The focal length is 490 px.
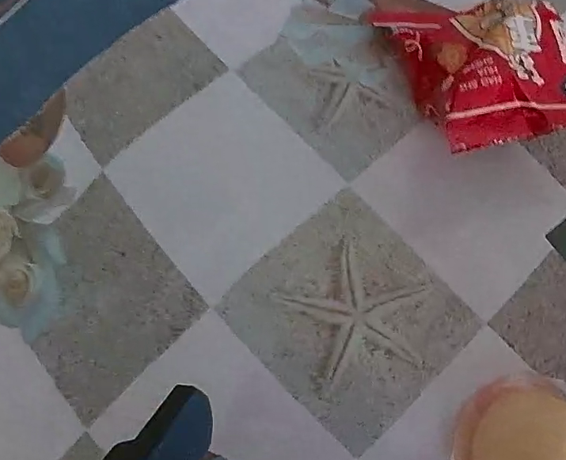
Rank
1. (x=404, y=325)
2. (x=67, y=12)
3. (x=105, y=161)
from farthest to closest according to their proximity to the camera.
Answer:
(x=67, y=12)
(x=105, y=161)
(x=404, y=325)

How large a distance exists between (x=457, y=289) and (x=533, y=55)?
8.3 cm

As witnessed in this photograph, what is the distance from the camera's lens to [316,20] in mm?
191

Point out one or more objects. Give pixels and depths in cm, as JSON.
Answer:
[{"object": "red snack packet", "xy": [503, 71], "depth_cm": 13.0}]

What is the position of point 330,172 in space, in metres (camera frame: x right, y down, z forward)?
(0.016, -0.020, 0.168)

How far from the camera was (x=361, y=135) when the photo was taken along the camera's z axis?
17.2cm

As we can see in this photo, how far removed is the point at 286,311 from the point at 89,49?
14.4 centimetres

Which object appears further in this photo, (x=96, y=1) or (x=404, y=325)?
(x=96, y=1)

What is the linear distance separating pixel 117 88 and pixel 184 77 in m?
0.029

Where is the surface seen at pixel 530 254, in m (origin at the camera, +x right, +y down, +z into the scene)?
(0.086, 0.008, 0.154)

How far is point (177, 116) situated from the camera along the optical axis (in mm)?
179

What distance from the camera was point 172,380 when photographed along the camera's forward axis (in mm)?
150

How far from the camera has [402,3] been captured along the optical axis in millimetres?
193

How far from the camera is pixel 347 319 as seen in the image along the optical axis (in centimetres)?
15.1

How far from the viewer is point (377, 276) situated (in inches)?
6.11

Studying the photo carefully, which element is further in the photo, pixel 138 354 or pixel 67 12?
pixel 67 12

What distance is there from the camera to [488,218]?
0.159m

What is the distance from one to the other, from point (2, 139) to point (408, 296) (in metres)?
0.178
